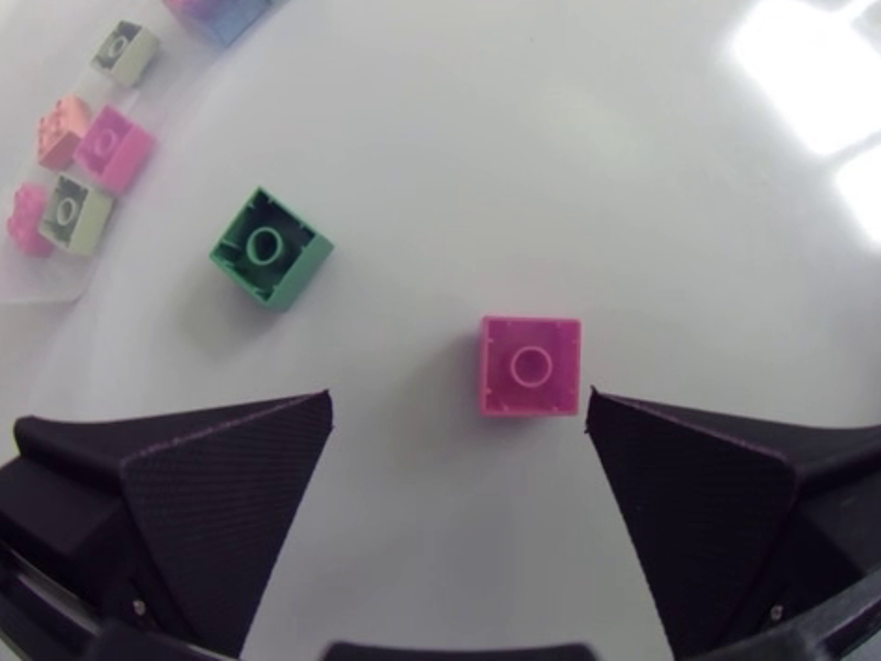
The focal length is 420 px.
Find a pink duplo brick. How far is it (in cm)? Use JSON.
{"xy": [527, 344], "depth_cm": 12.4}
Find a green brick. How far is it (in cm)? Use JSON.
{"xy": [271, 253], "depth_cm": 14.0}
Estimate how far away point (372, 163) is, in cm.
15.7
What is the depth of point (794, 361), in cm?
15.3
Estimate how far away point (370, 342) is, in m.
0.150
